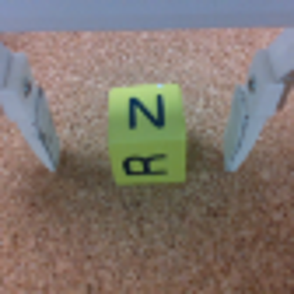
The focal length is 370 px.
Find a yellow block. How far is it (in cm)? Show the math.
Location: (148, 134)
Edges: (110, 134), (183, 134)
Apparent span = 183 - 110 = 73 px
Actual span ≈ 3.1 cm
Distance from the camera = focal length · actual span / apparent span = 370 · 3.1 / 73 = 15.7 cm
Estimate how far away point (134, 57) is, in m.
0.227
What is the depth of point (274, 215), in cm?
16.2
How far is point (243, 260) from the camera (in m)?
0.150
